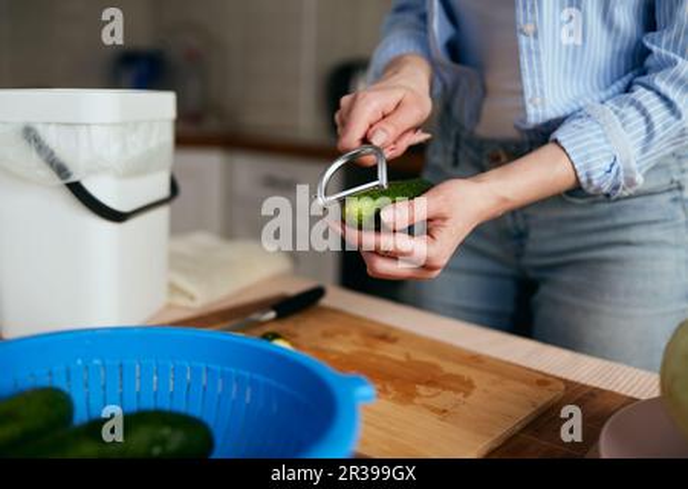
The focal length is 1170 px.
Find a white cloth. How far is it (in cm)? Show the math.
Location: (217, 268)
Edges: (170, 274), (288, 259)
Span in pixels = sqrt((288 - 170)**2 + (274 - 259)**2) = 119 px
Physical span ~ 16.2 cm
Distance from the camera = focal length * physical span / span in pixels = 1170 * 16.2 / 119 = 159.3 cm
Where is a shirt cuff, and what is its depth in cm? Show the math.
Location: (600, 152)
Edges: (577, 113), (626, 193)
Span in pixels = sqrt((626 - 577)**2 + (193 - 113)**2) = 94 px
Physical span ~ 10.0 cm
Distance from the camera = focal length * physical span / span in pixels = 1170 * 10.0 / 94 = 124.5 cm
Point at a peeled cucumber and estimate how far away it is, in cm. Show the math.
Location: (379, 199)
Edges: (343, 219), (427, 181)
Span in pixels = sqrt((427 - 343)**2 + (219 - 181)**2) = 92 px
Physical span ~ 9.3 cm
Distance from the camera = focal length * physical span / span in pixels = 1170 * 9.3 / 92 = 118.3 cm
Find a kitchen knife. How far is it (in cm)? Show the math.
Location: (280, 309)
Edges: (223, 330), (324, 291)
Span in pixels = sqrt((324 - 223)**2 + (330 - 291)**2) = 108 px
Physical span ~ 13.2 cm
Distance from the camera = focal length * physical span / span in pixels = 1170 * 13.2 / 108 = 143.0 cm
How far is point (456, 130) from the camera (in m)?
1.577
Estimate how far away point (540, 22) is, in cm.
137.1
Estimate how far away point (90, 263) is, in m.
1.314
